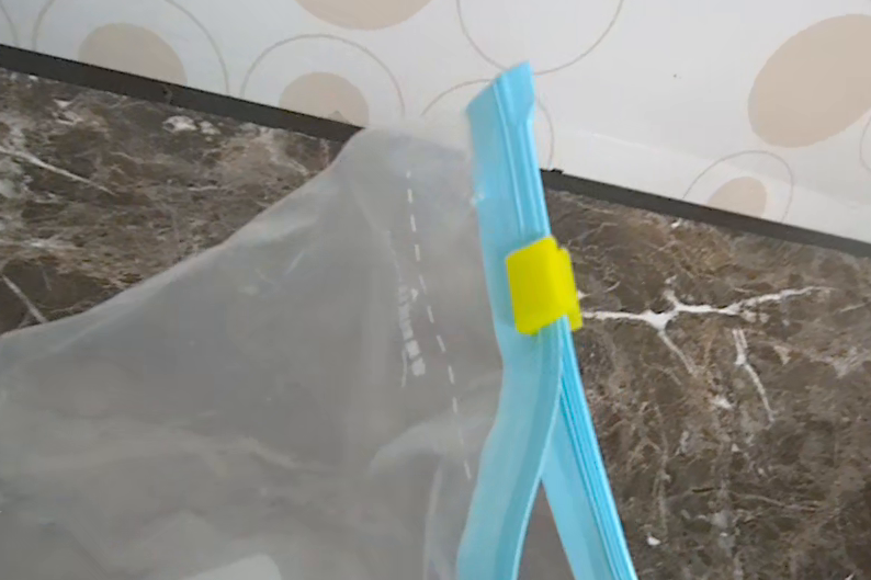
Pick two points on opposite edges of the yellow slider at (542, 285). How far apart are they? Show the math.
Actual span ≈ 1.4 cm
Endpoints: (535, 243), (549, 325)
Span in pixels = √((549 − 535)² + (325 − 243)²) = 83 px
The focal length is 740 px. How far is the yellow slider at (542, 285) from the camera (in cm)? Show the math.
Depth = focal length × actual span / span in pixels = 740 × 1.4 / 83 = 12.5 cm
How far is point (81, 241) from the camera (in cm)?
36.1
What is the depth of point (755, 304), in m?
0.541
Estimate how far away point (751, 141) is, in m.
0.570
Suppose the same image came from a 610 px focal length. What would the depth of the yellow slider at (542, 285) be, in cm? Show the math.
Depth = focal length × actual span / span in pixels = 610 × 1.4 / 83 = 10.3 cm
